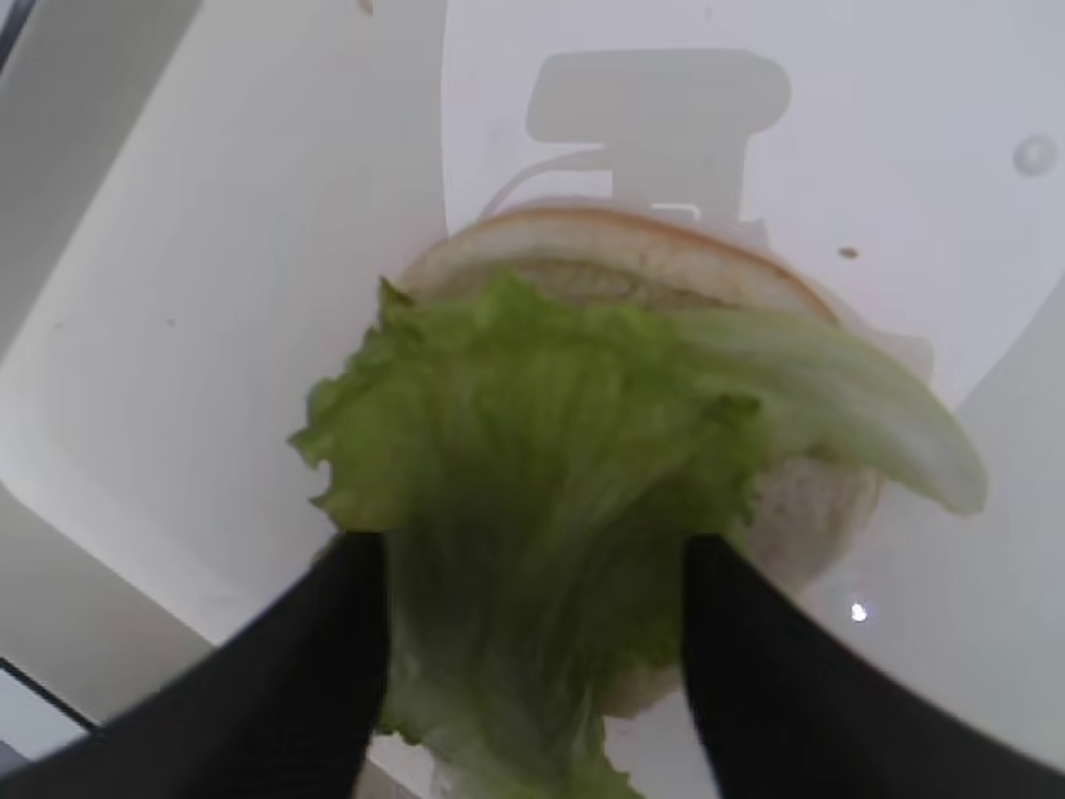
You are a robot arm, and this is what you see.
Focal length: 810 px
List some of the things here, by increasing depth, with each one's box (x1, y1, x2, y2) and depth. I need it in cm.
1. bread bun: [399, 208, 879, 716], 13.0 cm
2. white cutting board: [0, 0, 1065, 766], 14.0 cm

